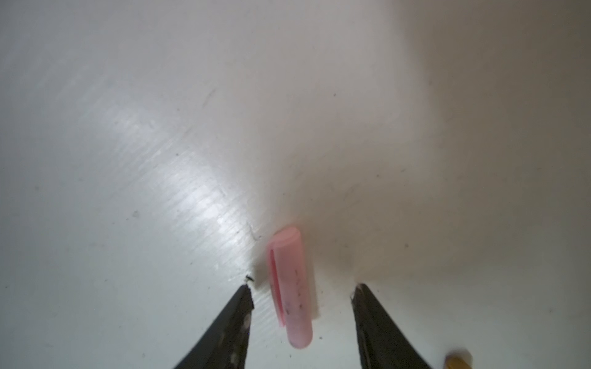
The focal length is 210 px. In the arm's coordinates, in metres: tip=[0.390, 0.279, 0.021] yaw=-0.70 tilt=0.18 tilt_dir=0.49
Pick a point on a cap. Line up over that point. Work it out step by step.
Cap: pixel (293, 288)
Going straight down, the gripper lands at: (300, 295)
Error right in the picture ~ -0.003 m
Error up in the picture ~ 0.004 m
Picture right, in the arm's axes = (cos(yaw), sin(yaw)) = (cos(-0.70), sin(-0.70)) = (0.765, -0.644)
Picture up, in the arm's axes = (-sin(yaw), cos(yaw)) = (0.644, 0.765)
Move = error right * picture right + error up * picture up = -0.003 * (0.765, -0.644) + 0.004 * (0.644, 0.765) = (0.000, 0.005) m
Goal = tip + move = (0.390, 0.279) + (0.000, 0.005) = (0.390, 0.284) m
Distance to move = sqrt(0.000**2 + 0.005**2) = 0.005 m
Lined up before the move (within 0.02 m)? 0.005 < 0.02, so yes
